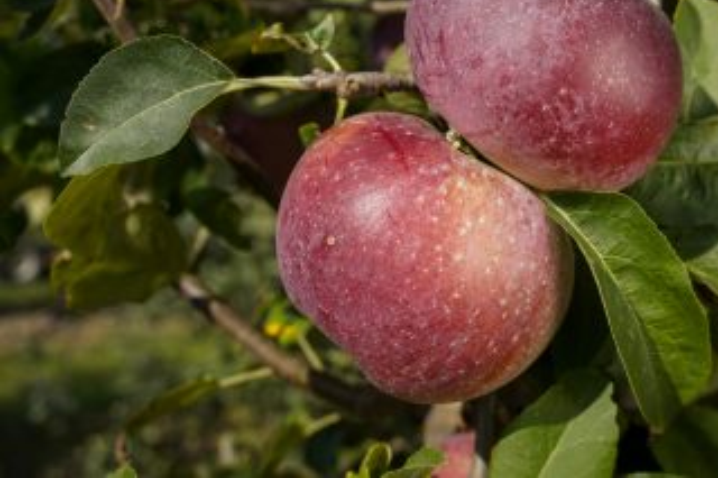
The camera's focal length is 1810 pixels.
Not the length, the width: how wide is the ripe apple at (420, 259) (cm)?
8.1 centimeters
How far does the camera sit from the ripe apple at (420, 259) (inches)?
18.6 inches
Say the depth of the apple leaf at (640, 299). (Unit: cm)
48.1 centimeters
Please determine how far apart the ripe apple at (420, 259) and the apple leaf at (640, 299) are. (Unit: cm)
6.0 centimeters
